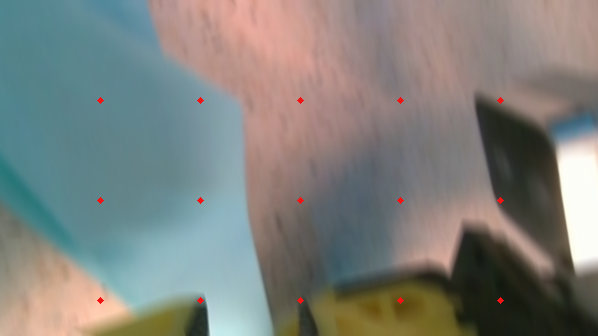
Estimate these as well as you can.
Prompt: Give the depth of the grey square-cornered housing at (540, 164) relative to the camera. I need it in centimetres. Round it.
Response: 10 centimeters.

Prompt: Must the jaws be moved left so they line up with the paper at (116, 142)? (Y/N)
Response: Y.

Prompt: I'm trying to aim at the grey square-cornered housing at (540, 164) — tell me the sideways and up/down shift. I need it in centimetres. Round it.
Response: 7 centimeters to the right and 3 centimeters up.

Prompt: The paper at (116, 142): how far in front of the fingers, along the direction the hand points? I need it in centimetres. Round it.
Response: 4 centimeters.

